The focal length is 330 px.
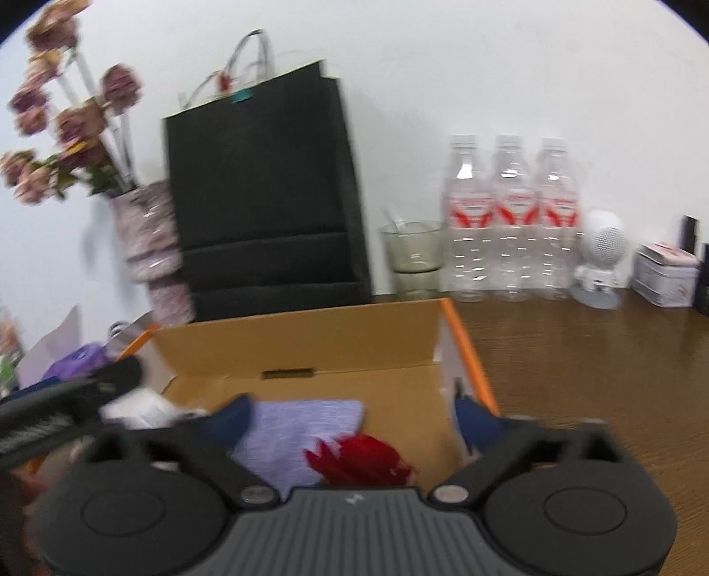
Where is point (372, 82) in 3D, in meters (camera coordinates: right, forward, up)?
(0.023, 0.372, 0.330)

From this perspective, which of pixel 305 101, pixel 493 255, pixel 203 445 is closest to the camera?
pixel 203 445

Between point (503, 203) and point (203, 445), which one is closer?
point (203, 445)

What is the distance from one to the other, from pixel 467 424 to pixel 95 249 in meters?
0.865

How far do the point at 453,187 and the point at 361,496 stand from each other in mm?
404

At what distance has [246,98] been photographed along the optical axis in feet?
1.060

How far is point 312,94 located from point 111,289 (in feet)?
2.235

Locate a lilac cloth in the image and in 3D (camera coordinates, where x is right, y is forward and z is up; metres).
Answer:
[301,427], at (-0.041, 0.239, -0.082)

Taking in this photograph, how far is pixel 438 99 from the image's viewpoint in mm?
368

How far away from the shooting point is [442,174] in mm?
420

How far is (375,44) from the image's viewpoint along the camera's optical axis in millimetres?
340

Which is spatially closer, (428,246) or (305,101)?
(305,101)

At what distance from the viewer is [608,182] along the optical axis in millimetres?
359

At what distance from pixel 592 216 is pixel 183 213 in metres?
0.567

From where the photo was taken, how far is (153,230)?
417 mm

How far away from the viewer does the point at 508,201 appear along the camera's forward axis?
0.366 meters

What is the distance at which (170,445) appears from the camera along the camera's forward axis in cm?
7.0

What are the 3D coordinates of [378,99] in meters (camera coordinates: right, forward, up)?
(0.030, 0.383, 0.306)
